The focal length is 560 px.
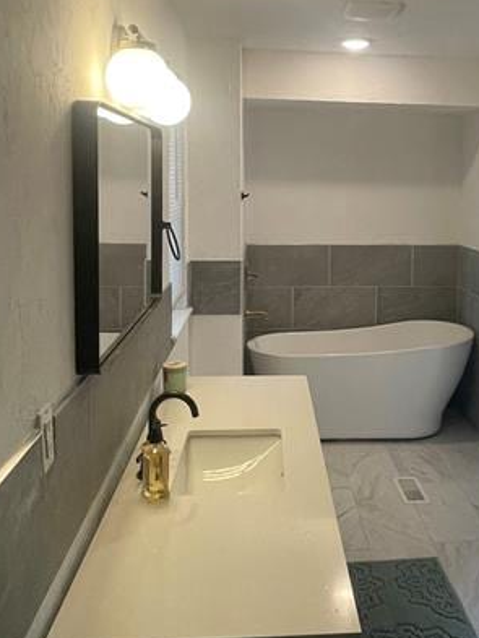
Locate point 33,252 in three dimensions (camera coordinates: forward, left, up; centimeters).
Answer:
(99, 34, 12)

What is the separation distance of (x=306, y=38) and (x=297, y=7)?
51 cm

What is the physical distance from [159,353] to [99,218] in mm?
1045

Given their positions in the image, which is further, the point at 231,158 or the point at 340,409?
the point at 340,409

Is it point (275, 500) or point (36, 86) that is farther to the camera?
point (275, 500)

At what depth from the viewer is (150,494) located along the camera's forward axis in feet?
5.04

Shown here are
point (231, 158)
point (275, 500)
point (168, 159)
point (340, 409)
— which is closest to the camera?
point (275, 500)

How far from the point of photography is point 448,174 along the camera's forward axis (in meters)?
3.77

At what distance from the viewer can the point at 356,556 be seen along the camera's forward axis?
2.56 metres

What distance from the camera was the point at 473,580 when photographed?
2.36 meters

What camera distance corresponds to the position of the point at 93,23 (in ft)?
4.05

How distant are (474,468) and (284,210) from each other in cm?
201

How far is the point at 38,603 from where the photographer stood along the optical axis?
1.11 meters

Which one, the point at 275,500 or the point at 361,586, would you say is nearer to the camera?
the point at 275,500

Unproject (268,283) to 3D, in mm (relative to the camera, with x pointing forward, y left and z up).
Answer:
(3952, -222, 276)

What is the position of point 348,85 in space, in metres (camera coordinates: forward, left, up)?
(3.02, -0.63, 1.37)

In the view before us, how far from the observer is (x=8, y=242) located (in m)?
0.89

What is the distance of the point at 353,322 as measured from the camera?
397 centimetres

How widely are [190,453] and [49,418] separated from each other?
87cm

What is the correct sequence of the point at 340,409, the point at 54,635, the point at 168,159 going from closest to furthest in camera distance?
the point at 54,635 < the point at 168,159 < the point at 340,409

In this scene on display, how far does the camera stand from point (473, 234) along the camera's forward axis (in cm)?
354

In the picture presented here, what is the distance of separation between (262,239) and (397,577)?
224 cm

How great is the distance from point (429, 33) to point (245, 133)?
1.58m
